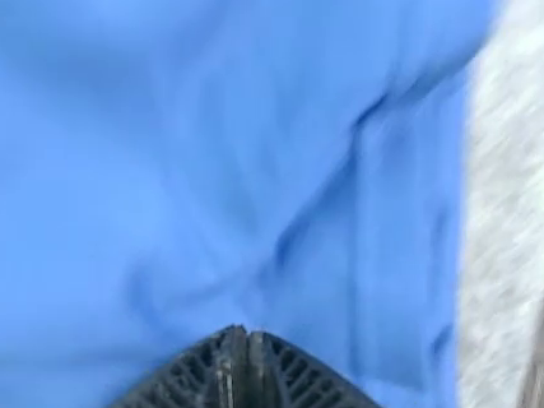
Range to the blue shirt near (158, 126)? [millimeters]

roughly 135 millimeters

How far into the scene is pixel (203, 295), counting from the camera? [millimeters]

roughly 132 millimeters

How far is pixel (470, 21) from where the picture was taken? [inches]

roughly 6.0 inches

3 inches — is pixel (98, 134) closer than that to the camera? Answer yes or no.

no

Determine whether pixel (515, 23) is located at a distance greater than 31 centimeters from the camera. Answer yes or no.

no

